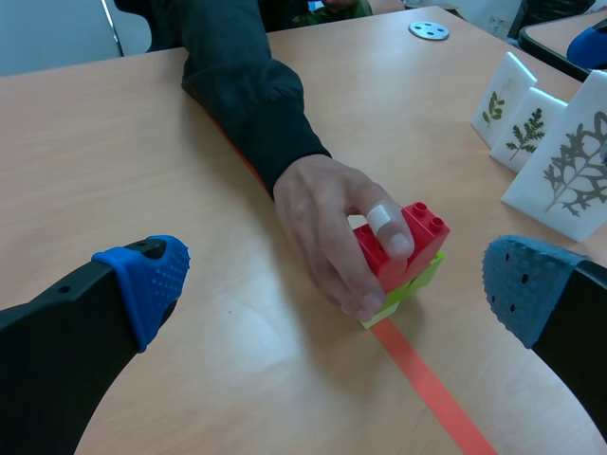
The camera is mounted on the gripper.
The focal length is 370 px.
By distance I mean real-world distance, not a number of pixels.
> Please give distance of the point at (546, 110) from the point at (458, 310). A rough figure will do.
24cm
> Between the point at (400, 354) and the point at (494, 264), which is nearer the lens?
the point at (494, 264)
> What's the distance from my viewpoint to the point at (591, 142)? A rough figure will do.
33cm
